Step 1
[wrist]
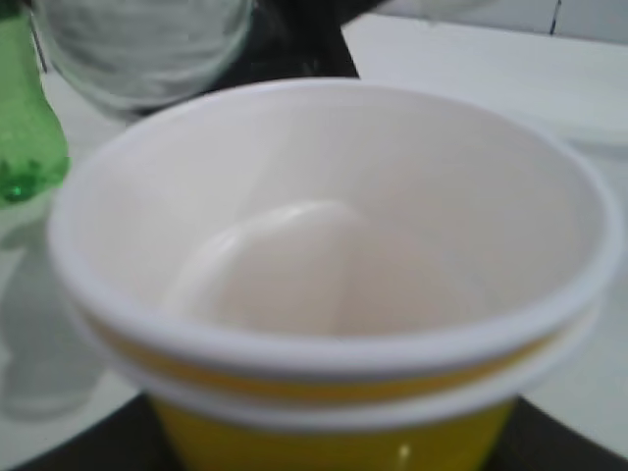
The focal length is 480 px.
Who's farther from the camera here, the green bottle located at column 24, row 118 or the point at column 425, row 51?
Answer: The point at column 425, row 51
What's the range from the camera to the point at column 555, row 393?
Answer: 6.6 in
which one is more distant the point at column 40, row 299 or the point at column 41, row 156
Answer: The point at column 41, row 156
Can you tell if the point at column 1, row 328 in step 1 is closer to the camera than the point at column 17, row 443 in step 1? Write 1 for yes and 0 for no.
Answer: 0
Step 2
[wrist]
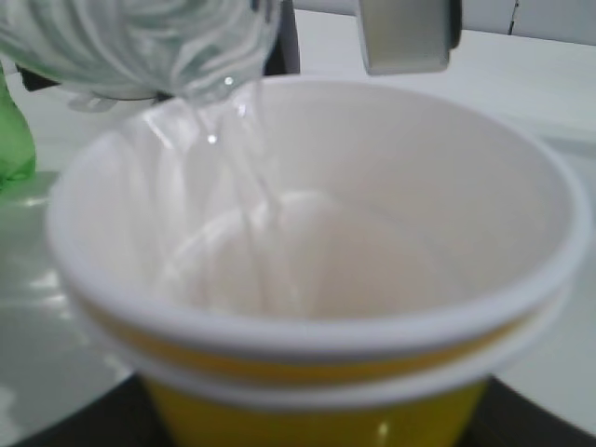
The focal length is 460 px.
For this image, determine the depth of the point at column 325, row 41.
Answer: 19.7 in
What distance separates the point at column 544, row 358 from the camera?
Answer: 6.7 in
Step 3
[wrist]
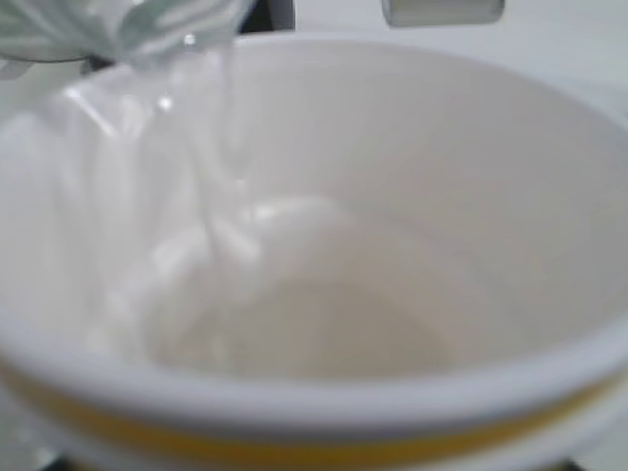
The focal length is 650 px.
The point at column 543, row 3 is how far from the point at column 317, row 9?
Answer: 6.2 in
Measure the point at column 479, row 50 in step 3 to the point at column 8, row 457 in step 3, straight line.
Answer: 12.9 in
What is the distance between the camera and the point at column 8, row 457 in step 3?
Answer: 6.2 in
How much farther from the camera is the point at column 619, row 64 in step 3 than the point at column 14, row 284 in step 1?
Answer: 6.5 in
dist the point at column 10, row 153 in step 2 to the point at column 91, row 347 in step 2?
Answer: 5.4 in
